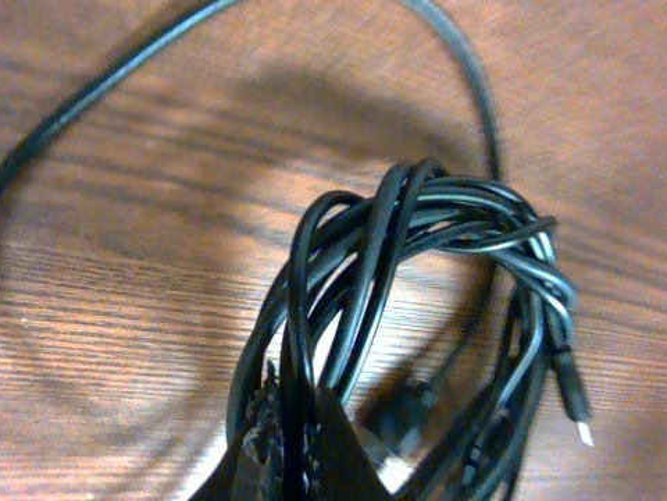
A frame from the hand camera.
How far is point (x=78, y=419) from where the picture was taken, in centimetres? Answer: 10.7 cm.
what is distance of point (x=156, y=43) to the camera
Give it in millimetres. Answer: 96 mm.
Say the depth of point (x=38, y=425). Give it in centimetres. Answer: 10.3 cm.
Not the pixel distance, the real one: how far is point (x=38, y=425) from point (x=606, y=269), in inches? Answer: 7.4 in.
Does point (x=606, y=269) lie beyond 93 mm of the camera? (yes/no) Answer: Yes.
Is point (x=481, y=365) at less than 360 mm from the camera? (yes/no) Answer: Yes.
